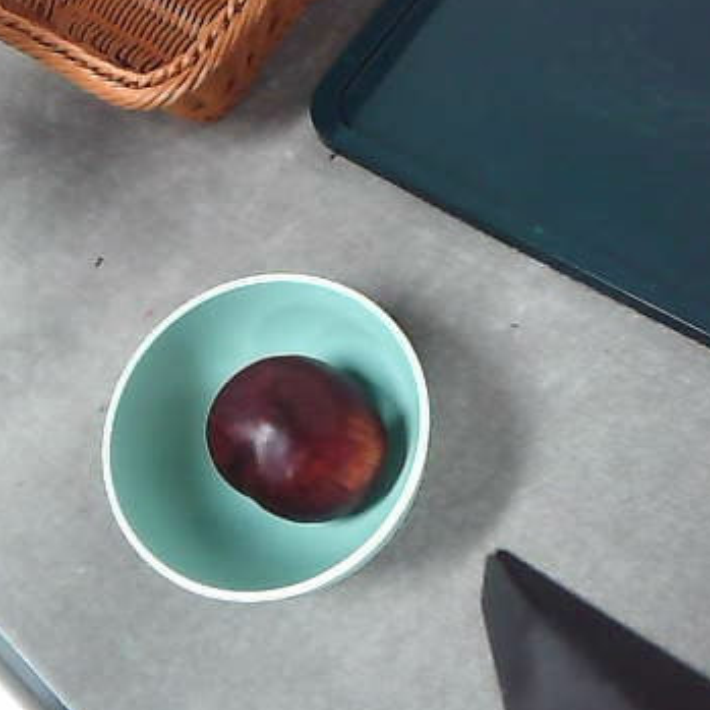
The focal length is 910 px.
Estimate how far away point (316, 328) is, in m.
0.35
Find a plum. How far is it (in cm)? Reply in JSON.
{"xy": [296, 436], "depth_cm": 31.1}
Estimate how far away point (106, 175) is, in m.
0.46
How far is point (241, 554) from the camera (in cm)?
33.0
